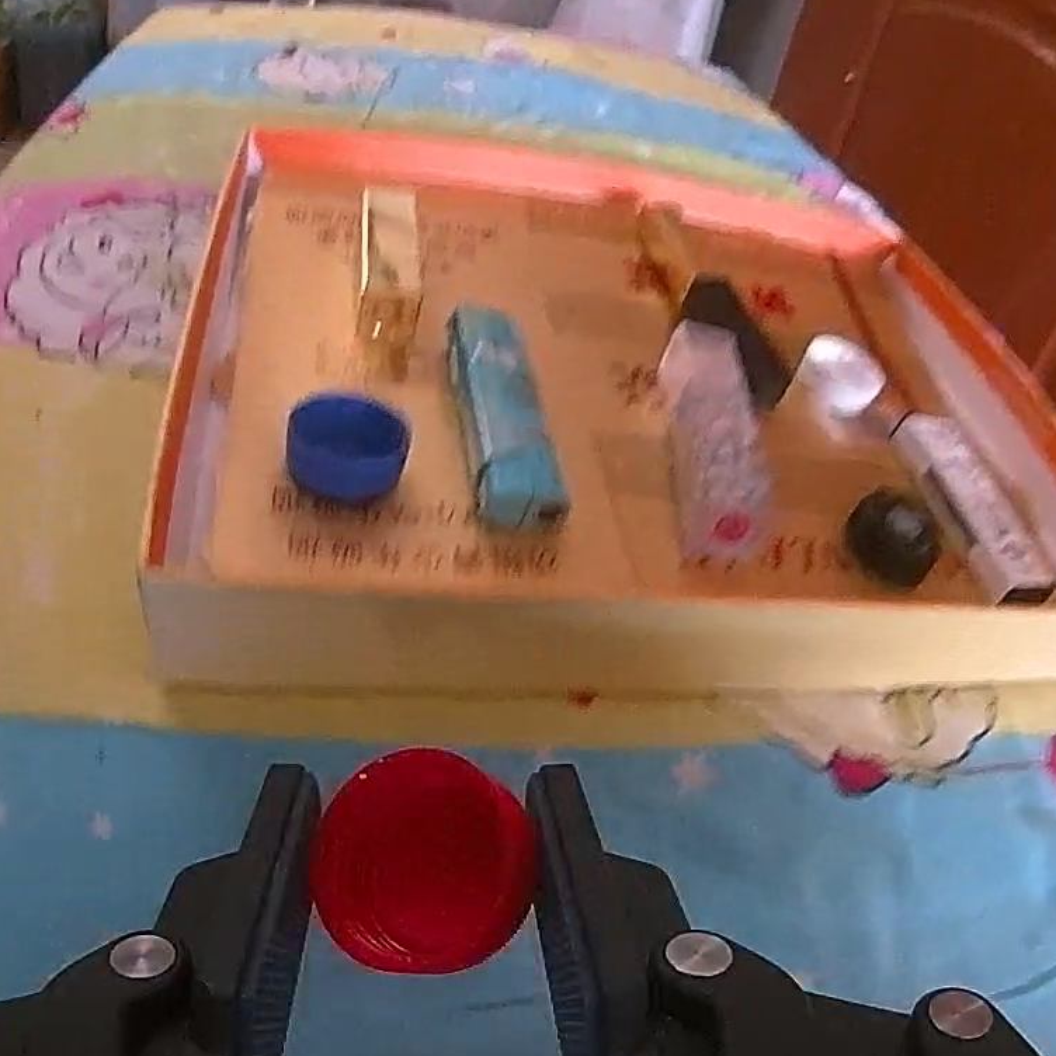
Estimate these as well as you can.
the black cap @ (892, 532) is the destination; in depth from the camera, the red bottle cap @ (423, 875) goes farther
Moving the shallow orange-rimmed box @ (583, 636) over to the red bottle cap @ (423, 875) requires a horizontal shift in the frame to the left.
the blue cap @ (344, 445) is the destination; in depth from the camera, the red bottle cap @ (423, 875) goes farther
